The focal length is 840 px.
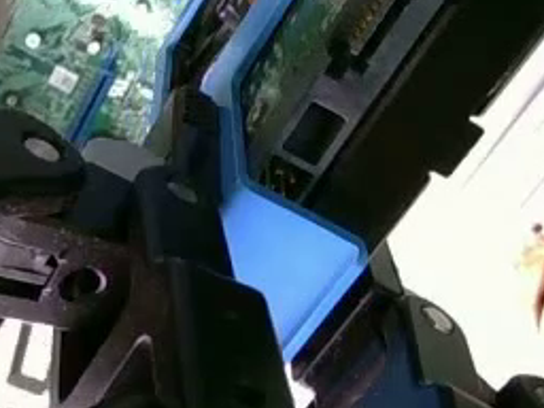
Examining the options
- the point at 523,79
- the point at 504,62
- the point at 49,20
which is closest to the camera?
the point at 504,62

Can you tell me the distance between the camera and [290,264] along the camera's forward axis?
136 mm

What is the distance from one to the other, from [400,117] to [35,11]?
1.093 ft

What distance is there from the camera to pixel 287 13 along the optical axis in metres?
0.15

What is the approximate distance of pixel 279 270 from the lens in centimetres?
13.6

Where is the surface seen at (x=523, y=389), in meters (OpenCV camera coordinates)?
(0.037, 0.027, 0.125)

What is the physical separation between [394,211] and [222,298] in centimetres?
5.1

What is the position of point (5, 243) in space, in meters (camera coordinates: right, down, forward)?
(-0.033, 0.005, 0.101)

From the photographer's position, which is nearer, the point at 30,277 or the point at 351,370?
the point at 30,277

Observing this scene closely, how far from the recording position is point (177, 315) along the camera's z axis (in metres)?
0.09

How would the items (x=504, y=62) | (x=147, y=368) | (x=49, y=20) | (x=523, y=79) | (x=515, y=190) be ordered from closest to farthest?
(x=147, y=368) < (x=504, y=62) < (x=49, y=20) < (x=523, y=79) < (x=515, y=190)

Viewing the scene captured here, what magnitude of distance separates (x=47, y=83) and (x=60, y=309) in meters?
0.35

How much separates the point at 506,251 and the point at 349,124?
43.2cm

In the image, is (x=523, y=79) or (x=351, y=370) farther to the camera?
(x=523, y=79)

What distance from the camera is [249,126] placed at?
0.494ft

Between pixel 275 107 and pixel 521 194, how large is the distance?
0.41 metres

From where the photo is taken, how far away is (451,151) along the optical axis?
134 millimetres

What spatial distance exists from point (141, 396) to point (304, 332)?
58mm

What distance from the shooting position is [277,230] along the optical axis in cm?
13.2

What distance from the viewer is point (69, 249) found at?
0.10 metres

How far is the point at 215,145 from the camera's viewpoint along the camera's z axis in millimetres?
145

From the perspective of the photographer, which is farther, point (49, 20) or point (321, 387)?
point (49, 20)

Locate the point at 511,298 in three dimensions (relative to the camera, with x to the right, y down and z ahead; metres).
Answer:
(0.149, 0.060, 0.535)
